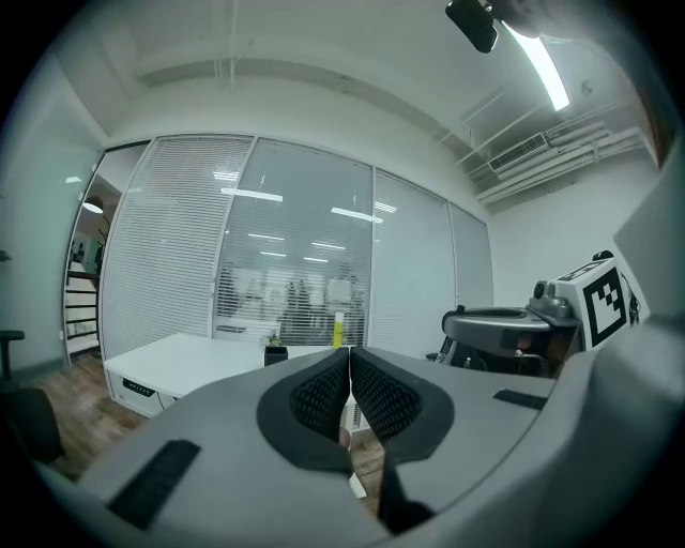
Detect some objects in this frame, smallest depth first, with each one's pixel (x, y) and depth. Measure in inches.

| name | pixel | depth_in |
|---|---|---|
| black box | [273, 354] | 20.7 |
| yellow bottle | [338, 324] | 38.3 |

